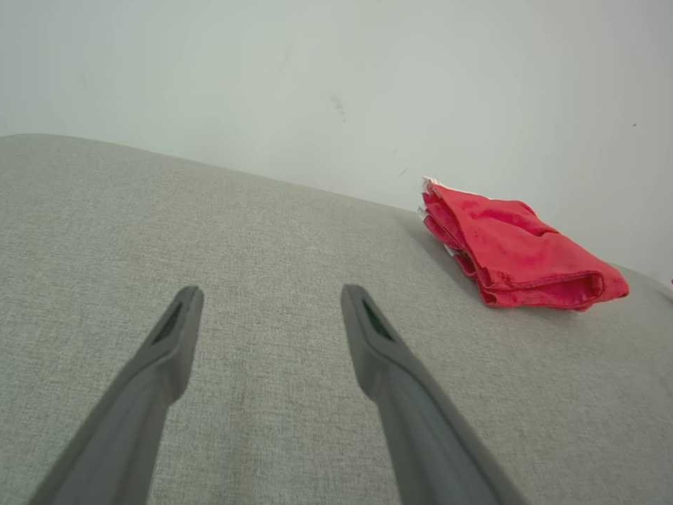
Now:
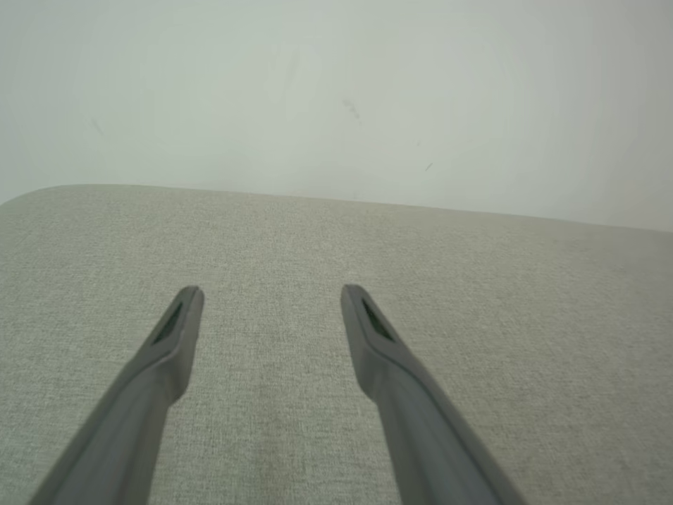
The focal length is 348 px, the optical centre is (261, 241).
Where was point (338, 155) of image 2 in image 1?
[320, 148]
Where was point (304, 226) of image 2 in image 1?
[277, 205]
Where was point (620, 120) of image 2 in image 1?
[580, 155]
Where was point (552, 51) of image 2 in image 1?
[529, 81]
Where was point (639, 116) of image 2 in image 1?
[598, 155]
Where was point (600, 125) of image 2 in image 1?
[562, 157]
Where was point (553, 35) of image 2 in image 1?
[533, 66]
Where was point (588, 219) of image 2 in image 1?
hidden
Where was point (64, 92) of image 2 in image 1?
[55, 40]
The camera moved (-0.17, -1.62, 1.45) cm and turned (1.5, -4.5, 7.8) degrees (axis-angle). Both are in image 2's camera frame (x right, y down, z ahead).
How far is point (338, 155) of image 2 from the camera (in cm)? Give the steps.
Match in image 1: (320, 148)
Lens distortion: small
Corrected for the turn = (320, 148) rotated by (-1.5, 4.5, -7.8) degrees = (335, 147)
Shift in y = 147 - 155 = -8 px, too small to triangulate
Depth ~ 59.4 cm
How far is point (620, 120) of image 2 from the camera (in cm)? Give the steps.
Match in image 1: (580, 155)
Lens distortion: too large to triangulate
Depth ~ 55.5 cm
